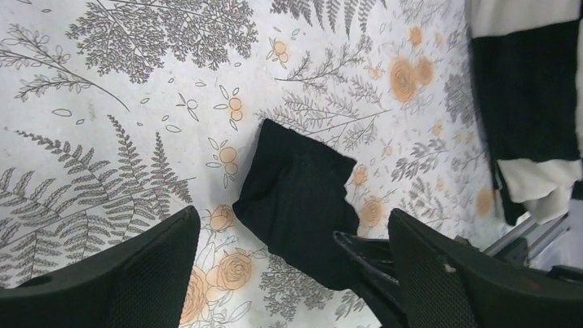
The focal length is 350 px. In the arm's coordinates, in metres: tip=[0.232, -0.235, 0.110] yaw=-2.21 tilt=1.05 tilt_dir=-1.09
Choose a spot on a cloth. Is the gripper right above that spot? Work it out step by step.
Cloth: at (558, 19)
Where the gripper would land: (200, 200)
Offset right in the picture ≈ 0.347 m
Offset up in the picture ≈ 0.183 m
Picture right, in the arm's axes = (cos(yaw), sin(yaw)) = (cos(-2.21), sin(-2.21)) = (-0.597, -0.803)
Picture up, in the arm's axes = (-sin(yaw), cos(yaw)) = (0.803, -0.597)
Move = offset right × picture right + offset up × picture up = 0.347 × (-0.597, -0.803) + 0.183 × (0.803, -0.597) = (-0.060, -0.388) m
Goal = tip + move = (0.232, -0.235) + (-0.060, -0.388) = (0.172, -0.623) m
Distance to move = √((-0.060)² + (-0.388)²) = 0.393 m
Lined up (within 0.02 m)? 0.393 ≥ 0.02, so no
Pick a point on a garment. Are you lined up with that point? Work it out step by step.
Garment: at (292, 207)
Where the gripper would land: (200, 200)
Offset right in the picture ≈ 0.047 m
Offset up in the picture ≈ -0.004 m
Picture right, in the arm's axes = (cos(yaw), sin(yaw)) = (cos(-2.21), sin(-2.21)) = (-0.597, -0.803)
Picture up, in the arm's axes = (-sin(yaw), cos(yaw)) = (0.803, -0.597)
Move = offset right × picture right + offset up × picture up = 0.047 × (-0.597, -0.803) + (-0.004) × (0.803, -0.597) = (-0.031, -0.035) m
Goal = tip + move = (0.232, -0.235) + (-0.031, -0.035) = (0.201, -0.270) m
Distance to move = √((-0.031)² + (-0.035)²) = 0.047 m
Lined up (within 0.02 m)? 0.047 ≥ 0.02, so no
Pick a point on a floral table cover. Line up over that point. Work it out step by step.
Floral table cover: at (126, 68)
Where the gripper would land: (200, 200)
Offset right in the picture ≈ -0.047 m
Offset up in the picture ≈ 0.080 m
Picture right, in the arm's axes = (cos(yaw), sin(yaw)) = (cos(-2.21), sin(-2.21)) = (-0.597, -0.803)
Picture up, in the arm's axes = (-sin(yaw), cos(yaw)) = (0.803, -0.597)
Move = offset right × picture right + offset up × picture up = -0.047 × (-0.597, -0.803) + 0.080 × (0.803, -0.597) = (0.092, -0.010) m
Goal = tip + move = (0.232, -0.235) + (0.092, -0.010) = (0.324, -0.245) m
Distance to move = √(0.092² + (-0.010)²) = 0.093 m
Lined up to begin with (within 0.02 m)? 0.093 ≥ 0.02, so no
